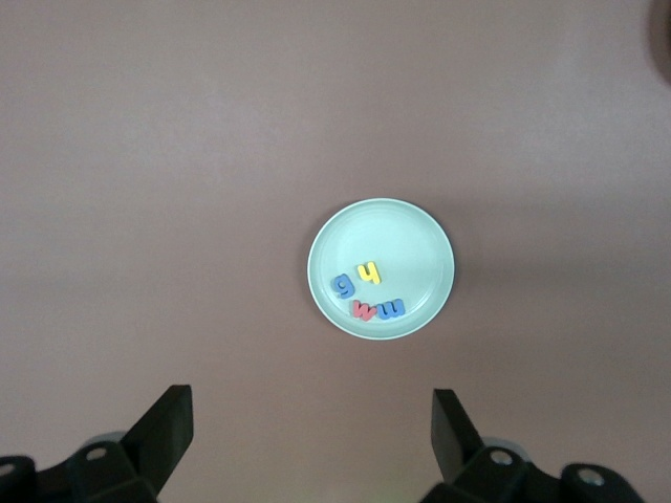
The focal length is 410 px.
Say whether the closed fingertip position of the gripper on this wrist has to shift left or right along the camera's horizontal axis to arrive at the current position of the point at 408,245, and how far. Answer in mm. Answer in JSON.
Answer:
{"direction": "right", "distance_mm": 108}

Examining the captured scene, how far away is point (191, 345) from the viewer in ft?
2.008

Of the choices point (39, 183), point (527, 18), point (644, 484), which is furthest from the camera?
point (644, 484)

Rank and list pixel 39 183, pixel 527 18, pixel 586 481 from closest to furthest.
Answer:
pixel 586 481
pixel 527 18
pixel 39 183

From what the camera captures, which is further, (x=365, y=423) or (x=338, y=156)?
(x=365, y=423)

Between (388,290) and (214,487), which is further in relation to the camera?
(214,487)

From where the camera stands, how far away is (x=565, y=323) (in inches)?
23.45

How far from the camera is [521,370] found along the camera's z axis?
61.2cm

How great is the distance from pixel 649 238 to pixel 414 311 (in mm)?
346

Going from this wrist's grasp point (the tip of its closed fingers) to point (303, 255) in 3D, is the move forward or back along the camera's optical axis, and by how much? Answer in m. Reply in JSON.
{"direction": "forward", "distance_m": 0.416}

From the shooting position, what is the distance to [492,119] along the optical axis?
1.769 ft

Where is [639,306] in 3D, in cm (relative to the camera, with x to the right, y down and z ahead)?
(43.9, 7.4, 58.9)

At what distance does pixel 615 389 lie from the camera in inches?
24.30

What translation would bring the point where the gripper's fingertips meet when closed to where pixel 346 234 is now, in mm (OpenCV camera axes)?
(21, -93, 403)

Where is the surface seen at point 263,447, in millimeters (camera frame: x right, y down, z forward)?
(-120, 307, 647)

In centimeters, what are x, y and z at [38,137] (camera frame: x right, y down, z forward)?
(-41.1, -16.2, 55.1)

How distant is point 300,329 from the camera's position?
60.4cm

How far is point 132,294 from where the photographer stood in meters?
0.597

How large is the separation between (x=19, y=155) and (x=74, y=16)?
0.661 feet

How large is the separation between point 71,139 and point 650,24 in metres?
0.773

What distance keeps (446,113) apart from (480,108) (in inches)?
1.82

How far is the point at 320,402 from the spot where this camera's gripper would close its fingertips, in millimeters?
493

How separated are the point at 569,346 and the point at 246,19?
64.4 cm

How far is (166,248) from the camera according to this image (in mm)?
582

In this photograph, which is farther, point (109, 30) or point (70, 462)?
point (109, 30)

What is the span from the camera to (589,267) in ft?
1.896

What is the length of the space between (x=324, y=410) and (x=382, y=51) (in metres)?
0.522
